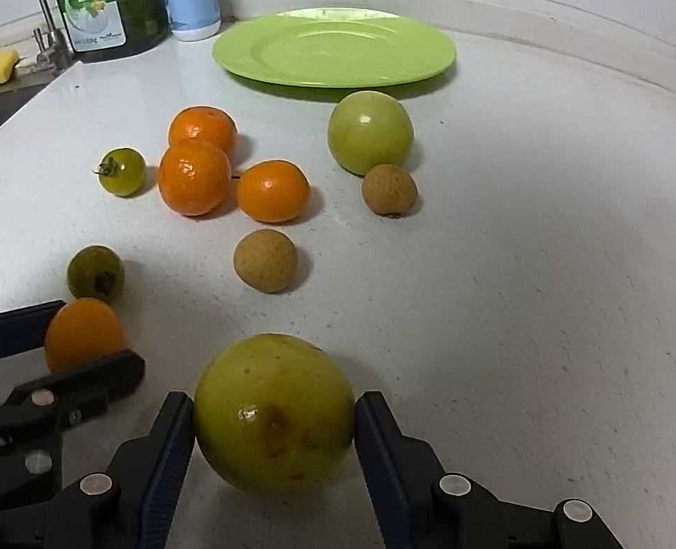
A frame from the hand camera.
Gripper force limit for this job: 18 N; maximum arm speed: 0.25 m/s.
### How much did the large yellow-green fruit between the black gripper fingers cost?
The photo can't show what that fruit cost, so I can't tell.

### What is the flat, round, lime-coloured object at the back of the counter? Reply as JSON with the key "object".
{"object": "plate"}

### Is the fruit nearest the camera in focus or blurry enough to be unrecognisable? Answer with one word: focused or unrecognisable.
Focused

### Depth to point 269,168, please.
20.9 centimetres.

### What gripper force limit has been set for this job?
18 N

